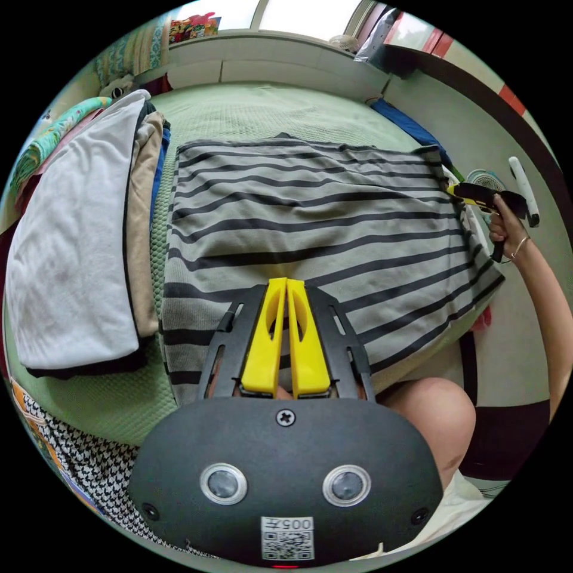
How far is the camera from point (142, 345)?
0.11 meters

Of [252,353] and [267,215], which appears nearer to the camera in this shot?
[252,353]

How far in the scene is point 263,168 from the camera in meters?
0.19

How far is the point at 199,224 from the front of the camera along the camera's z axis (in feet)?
0.47

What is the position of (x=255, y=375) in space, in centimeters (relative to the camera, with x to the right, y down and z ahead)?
(-1.4, 3.5, 6.5)

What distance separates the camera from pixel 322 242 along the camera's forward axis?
17.2cm

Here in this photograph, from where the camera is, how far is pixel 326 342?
0.258 feet

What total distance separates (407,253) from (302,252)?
149 millimetres

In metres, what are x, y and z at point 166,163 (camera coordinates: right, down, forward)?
(-0.175, -0.182, 0.159)

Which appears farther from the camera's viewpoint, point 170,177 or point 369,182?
point 369,182

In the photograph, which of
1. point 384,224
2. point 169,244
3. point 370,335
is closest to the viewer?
point 169,244

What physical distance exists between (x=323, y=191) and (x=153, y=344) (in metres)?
0.25

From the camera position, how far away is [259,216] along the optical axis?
0.525 feet

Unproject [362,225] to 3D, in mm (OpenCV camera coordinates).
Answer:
(92, -82, 190)

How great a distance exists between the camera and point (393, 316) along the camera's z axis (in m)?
0.16

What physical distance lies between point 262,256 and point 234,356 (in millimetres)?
99

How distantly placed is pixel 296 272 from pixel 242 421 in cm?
13.0

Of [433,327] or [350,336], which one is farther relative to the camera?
[433,327]

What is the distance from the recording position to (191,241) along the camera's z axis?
0.457ft

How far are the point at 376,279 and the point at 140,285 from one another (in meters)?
0.23

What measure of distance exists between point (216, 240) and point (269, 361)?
0.378 ft

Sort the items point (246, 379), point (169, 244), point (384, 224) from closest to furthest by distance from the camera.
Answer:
point (246, 379) < point (169, 244) < point (384, 224)

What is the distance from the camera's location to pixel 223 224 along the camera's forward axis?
145mm
